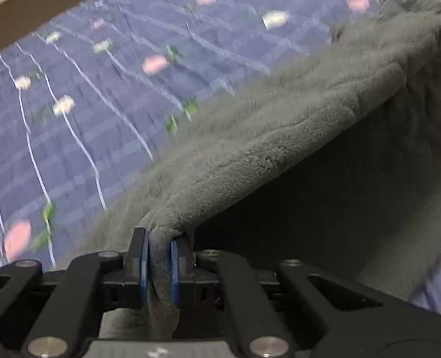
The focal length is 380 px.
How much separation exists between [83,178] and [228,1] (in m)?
0.519

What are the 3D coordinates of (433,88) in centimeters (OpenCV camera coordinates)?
(22.2, -8.6, 33.5)

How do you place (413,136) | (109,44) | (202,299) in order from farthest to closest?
(109,44) > (413,136) > (202,299)

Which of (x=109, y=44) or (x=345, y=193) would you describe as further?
(x=109, y=44)

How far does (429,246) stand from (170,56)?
0.495m

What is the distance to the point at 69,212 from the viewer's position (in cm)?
38.2

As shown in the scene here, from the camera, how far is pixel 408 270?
235 mm

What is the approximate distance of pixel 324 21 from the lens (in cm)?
54.1

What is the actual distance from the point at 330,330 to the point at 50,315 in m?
0.056

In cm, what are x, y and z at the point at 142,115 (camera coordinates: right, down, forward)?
(-10.2, -8.4, 48.8)

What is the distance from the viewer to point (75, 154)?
18.36 inches

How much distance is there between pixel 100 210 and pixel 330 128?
0.885 ft

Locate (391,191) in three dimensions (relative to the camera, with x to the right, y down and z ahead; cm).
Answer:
(13.9, 1.2, 28.3)

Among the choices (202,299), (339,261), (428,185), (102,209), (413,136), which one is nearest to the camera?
(202,299)

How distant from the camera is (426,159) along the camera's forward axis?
29.4cm

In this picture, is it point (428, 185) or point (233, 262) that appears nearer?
point (233, 262)

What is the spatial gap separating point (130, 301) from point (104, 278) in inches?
0.40

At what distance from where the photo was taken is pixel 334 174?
1.008 feet

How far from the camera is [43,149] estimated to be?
498 mm

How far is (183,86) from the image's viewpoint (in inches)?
20.27

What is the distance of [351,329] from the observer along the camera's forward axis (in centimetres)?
6.8

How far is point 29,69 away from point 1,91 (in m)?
0.087

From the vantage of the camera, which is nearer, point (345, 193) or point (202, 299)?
point (202, 299)
